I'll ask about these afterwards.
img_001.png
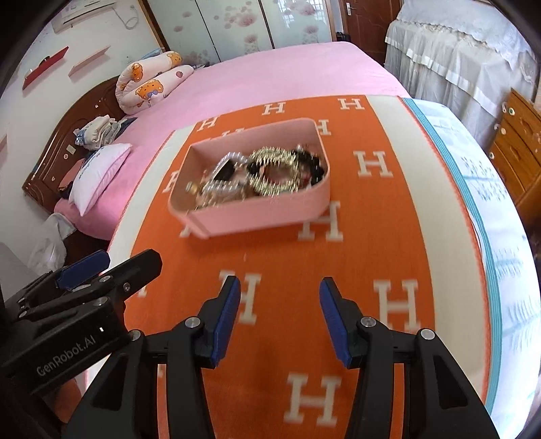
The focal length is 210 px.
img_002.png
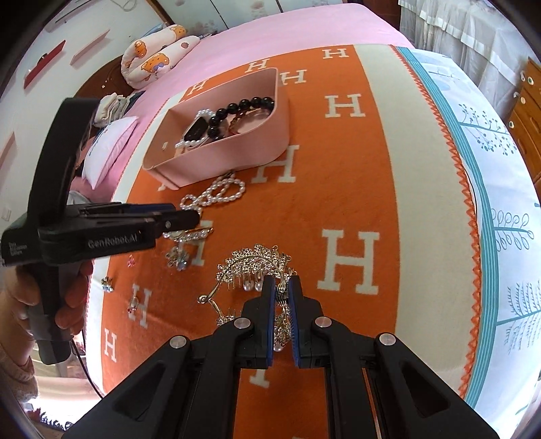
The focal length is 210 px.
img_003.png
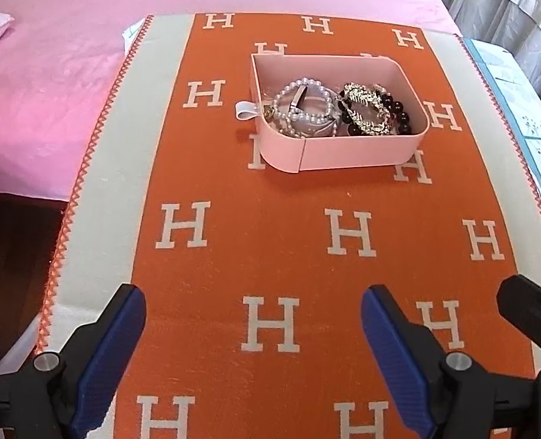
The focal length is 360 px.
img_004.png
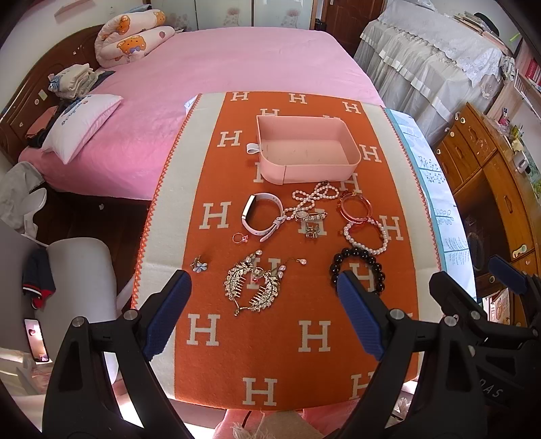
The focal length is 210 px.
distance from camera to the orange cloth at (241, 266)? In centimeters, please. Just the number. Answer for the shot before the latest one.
30.0

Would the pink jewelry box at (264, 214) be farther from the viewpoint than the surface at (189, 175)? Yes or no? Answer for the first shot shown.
no

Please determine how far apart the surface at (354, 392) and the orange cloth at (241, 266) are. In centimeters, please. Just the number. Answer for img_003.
13.9

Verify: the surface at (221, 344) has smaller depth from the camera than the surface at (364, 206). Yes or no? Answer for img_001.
yes

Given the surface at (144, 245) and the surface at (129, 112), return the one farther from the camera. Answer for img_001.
surface at (129, 112)

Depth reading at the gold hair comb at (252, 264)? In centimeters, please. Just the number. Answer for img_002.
14.1

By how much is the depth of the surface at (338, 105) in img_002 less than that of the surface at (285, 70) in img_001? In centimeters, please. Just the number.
63.0

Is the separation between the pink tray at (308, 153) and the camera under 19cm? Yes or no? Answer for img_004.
no

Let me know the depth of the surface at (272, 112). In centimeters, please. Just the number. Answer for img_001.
34.5

